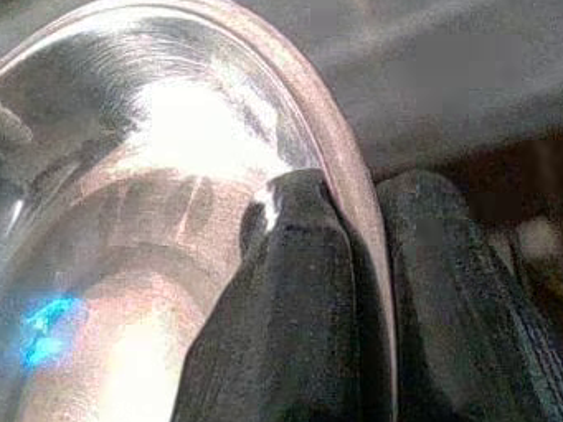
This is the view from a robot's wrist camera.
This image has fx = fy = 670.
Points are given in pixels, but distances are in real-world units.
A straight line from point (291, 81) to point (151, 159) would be eight centimetres long.
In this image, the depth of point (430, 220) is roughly eight centimetres.
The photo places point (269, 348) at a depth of six centimetres.
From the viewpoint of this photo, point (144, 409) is fifteen centimetres away.
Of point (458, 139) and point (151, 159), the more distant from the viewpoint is point (458, 139).
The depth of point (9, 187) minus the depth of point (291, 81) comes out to eight centimetres.
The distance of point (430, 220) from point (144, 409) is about nine centimetres.
